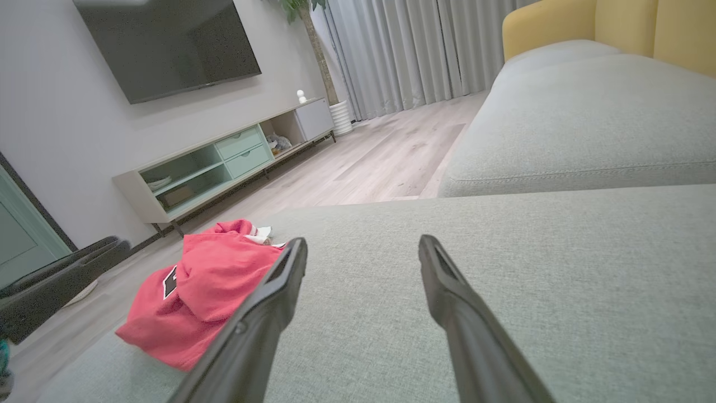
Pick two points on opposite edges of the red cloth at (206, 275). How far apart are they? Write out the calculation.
Real span ≈ 20.8 cm
Edges: (146, 352), (249, 222)
Apparent span = √((249 − 146)² + (352 − 222)²) = 166 px
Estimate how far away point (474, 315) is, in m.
0.072
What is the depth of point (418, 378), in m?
0.171
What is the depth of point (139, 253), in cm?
184.8
